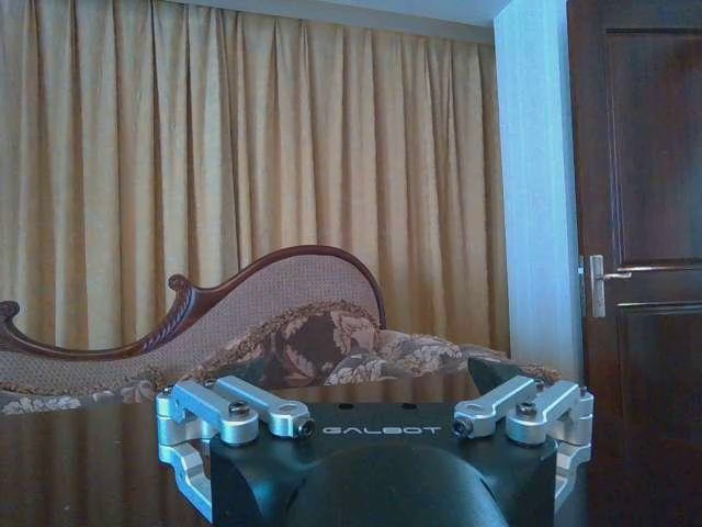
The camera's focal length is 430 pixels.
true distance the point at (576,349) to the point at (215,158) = 1.85m
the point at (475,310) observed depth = 2.57m
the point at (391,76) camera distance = 2.48m
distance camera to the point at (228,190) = 2.17m
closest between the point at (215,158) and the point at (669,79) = the point at (669,79)
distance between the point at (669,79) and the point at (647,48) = 0.15m
